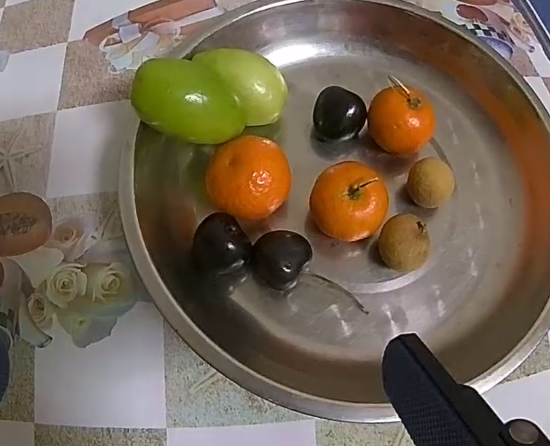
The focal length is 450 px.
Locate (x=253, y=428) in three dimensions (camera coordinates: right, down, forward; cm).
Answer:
(-0.7, 9.2, 18.6)

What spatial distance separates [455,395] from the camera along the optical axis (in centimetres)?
8.1

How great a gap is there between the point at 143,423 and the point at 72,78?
0.215m

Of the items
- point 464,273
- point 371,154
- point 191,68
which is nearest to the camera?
point 191,68

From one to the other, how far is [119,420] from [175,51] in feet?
0.637

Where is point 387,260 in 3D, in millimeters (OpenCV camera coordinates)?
(53, 17, 205)

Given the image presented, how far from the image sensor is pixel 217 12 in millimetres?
282

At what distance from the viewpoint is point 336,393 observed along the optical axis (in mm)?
169

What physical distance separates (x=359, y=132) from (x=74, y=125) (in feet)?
0.552

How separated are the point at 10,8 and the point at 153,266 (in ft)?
0.899

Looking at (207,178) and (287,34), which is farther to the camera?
(287,34)

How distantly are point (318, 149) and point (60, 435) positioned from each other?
0.652 ft

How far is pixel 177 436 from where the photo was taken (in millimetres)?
182

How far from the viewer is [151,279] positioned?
179mm

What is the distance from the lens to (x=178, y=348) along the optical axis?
199mm

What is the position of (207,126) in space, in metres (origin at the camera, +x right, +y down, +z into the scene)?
(-0.030, -0.044, 0.197)

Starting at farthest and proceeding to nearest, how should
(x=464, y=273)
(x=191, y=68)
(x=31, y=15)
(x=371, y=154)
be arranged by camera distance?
1. (x=31, y=15)
2. (x=371, y=154)
3. (x=464, y=273)
4. (x=191, y=68)

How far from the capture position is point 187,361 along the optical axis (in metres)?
0.197

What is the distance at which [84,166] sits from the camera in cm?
23.5

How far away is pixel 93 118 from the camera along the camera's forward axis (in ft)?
0.812

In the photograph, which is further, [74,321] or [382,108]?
[382,108]

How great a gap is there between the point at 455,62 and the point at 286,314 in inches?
7.14
